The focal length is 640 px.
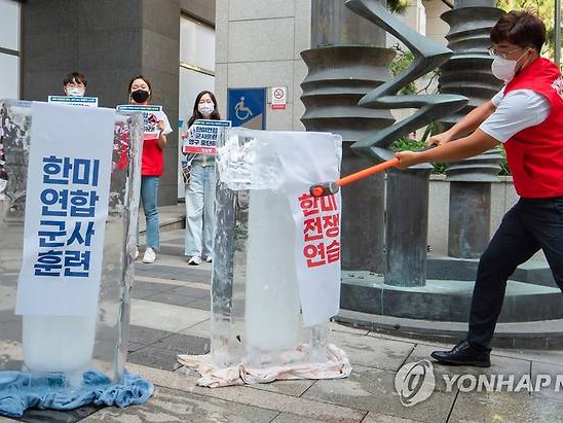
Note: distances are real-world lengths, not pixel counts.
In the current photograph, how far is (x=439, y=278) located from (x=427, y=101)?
1998mm

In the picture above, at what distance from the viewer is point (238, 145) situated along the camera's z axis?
332cm

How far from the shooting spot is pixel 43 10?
1395 cm

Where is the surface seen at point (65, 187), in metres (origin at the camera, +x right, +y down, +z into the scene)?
(-0.96, -0.11, 2.89)

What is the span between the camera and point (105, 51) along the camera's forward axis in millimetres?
13483

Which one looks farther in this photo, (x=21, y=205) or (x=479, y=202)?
(x=479, y=202)

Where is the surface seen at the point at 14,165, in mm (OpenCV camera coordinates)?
(-1177, -204, 2870)

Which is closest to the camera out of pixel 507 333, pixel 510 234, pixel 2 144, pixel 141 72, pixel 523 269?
pixel 2 144

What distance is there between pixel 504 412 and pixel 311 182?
1.50 metres

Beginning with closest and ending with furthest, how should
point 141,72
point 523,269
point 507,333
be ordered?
point 507,333 → point 523,269 → point 141,72

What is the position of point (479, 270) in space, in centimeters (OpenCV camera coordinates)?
(114, 34, 366)

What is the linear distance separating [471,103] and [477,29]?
70 centimetres

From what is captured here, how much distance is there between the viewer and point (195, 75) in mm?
15815

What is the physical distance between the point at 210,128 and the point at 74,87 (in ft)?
4.79

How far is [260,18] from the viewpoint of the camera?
38.3 feet

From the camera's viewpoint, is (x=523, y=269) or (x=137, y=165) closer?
(x=137, y=165)

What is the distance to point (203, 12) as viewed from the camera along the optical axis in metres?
15.7

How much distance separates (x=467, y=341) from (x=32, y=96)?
12.6m

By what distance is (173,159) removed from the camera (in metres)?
14.5

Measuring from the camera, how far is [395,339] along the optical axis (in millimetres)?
4336

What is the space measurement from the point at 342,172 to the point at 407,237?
137cm

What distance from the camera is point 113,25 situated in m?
13.4
